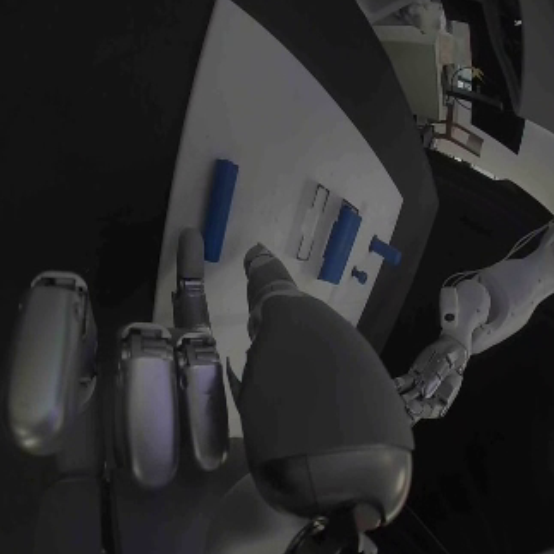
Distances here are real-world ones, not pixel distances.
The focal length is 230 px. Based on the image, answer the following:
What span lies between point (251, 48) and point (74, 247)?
0.14 meters

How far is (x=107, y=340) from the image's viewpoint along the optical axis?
12.1 cm

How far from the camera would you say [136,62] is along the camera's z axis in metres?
0.09

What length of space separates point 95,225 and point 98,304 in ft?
0.13

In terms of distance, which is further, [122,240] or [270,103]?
[270,103]

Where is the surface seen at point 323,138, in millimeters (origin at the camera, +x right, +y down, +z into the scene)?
(43, -97, 193)

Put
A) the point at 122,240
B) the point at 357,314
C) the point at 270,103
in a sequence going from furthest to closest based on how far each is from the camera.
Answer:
the point at 357,314, the point at 270,103, the point at 122,240

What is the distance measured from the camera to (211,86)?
114 millimetres

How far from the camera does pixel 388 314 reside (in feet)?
2.02

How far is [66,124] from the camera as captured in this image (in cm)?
7.1

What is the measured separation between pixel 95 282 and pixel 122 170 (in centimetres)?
5.4

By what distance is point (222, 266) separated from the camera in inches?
6.44

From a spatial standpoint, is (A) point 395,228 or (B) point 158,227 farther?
(A) point 395,228

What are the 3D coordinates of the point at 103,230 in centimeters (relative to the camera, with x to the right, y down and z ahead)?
(-9.3, -2.3, 10.2)

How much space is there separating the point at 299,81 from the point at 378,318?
48.7cm

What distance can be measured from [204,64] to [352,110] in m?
0.16

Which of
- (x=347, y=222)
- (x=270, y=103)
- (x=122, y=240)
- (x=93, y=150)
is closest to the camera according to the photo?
(x=93, y=150)

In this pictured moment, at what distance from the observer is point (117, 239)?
0.11 metres

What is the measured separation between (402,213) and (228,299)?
37.8 cm

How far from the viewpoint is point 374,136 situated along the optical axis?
0.25 m

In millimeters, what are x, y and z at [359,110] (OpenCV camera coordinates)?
(90, -138, 218)

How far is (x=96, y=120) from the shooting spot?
0.08 metres

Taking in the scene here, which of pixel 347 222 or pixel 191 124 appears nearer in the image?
pixel 191 124
